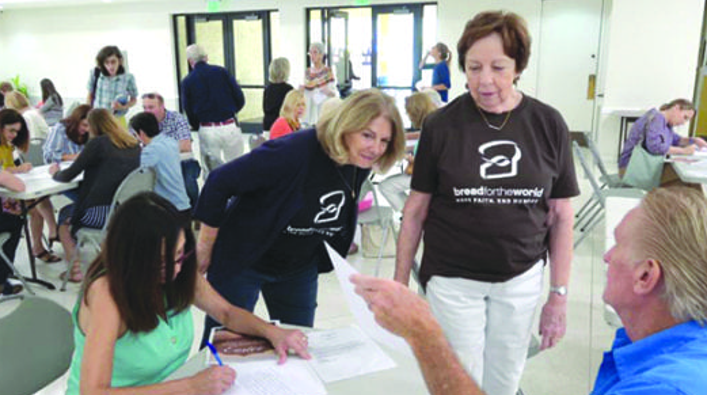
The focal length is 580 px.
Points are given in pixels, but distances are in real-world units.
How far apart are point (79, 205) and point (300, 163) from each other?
8.39 ft

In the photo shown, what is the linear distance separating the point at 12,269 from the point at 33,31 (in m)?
11.5

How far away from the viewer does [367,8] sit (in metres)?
10.8

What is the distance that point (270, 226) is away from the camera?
1.91 meters

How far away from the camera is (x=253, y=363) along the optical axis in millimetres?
1585

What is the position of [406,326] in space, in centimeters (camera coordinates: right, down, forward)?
(9, 23, 103)

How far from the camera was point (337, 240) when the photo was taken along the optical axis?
2.06 meters

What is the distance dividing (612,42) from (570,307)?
580cm

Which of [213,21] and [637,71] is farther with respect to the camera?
[213,21]

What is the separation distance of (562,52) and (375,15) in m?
3.32

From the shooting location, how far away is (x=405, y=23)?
10.7 metres

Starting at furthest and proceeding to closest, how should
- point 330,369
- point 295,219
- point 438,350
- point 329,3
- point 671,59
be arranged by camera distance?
point 329,3
point 671,59
point 295,219
point 330,369
point 438,350

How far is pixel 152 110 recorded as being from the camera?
4893 millimetres

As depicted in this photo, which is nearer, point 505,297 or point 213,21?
point 505,297

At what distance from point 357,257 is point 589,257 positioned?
1.85 meters

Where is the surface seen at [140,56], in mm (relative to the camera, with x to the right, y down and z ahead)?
(-4471, -2959, 12086)

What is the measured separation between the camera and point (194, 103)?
595 cm

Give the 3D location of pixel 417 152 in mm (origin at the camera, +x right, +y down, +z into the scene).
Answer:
(192, -135, 1783)

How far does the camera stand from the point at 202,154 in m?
5.42

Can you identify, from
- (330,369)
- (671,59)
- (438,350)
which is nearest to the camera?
(438,350)

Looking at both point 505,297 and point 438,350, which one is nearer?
point 438,350

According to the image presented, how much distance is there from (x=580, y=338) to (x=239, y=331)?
2.33 meters

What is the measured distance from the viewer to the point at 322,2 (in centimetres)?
1071
